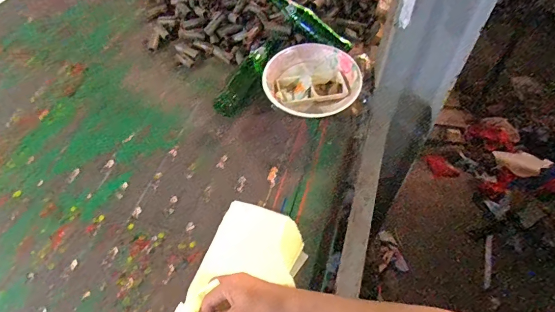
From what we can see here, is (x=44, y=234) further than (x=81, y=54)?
No

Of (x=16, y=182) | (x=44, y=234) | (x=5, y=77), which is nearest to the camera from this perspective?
(x=44, y=234)

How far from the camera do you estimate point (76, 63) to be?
87.5 cm

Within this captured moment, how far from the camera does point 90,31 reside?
3.123 feet

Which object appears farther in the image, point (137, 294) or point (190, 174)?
point (190, 174)

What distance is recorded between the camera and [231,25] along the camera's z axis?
2.950ft

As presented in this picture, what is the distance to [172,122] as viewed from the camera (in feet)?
2.579

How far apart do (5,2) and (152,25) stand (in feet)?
1.621

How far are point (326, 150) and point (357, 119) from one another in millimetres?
97

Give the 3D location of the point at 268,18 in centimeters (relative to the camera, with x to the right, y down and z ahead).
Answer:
(-2.0, -32.4, 88.3)

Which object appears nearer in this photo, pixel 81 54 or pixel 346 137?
pixel 346 137

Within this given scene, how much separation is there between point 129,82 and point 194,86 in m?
0.148

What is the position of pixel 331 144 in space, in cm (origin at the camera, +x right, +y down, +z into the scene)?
(10.6, -2.3, 74.3)

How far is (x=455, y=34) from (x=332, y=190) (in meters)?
0.372

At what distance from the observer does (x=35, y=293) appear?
57.4 cm

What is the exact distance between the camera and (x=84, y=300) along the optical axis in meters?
0.567

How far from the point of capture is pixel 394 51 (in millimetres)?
828

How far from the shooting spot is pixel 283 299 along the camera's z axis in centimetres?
44.9

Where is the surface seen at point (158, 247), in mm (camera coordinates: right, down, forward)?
(-195, 150, 615)

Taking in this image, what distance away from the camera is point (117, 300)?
0.566 m

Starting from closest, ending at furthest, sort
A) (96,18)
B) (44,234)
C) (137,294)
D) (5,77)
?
(137,294)
(44,234)
(5,77)
(96,18)

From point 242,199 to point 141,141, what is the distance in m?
0.244

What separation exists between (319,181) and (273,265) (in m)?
0.194
